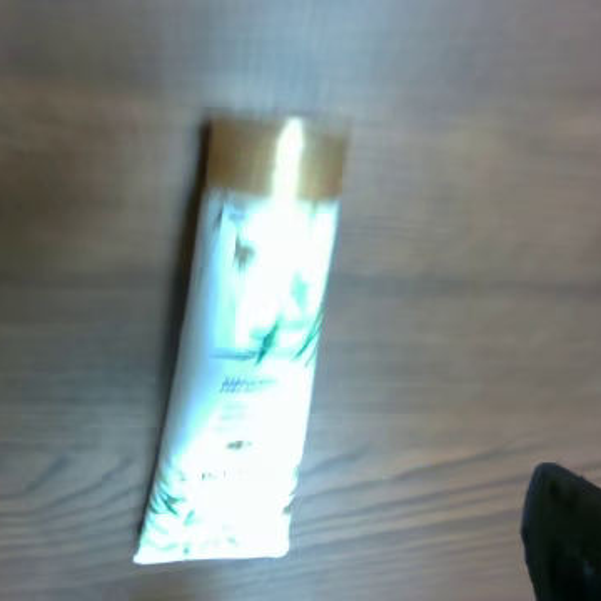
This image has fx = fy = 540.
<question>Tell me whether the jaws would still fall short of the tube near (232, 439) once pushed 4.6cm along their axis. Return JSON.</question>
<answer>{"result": true}</answer>
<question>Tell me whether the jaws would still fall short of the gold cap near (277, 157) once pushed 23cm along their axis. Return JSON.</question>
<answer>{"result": false}</answer>
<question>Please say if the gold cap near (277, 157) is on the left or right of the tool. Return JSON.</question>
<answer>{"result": "right"}</answer>
